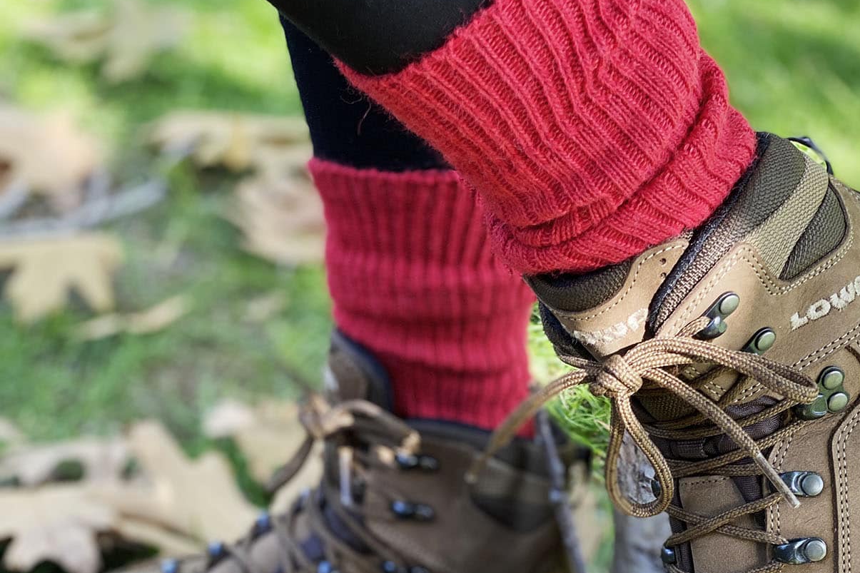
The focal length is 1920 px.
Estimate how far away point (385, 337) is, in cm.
79.0
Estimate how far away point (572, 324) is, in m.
0.627
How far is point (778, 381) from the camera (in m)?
0.633
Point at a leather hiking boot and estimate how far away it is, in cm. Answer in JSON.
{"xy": [816, 506], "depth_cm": 64.5}
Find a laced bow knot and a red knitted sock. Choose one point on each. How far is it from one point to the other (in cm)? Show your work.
Laced bow knot: at (648, 429), depth ≈ 66.6 cm
Red knitted sock: at (579, 101), depth ≈ 58.8 cm
Gap across the image ≈ 10.2 cm
Depth gap = 66.6 − 58.8 = 7.8 cm
Distance = √(gap across the image² + depth gap²) = √(10.2² + 7.8²) = 12.8 cm
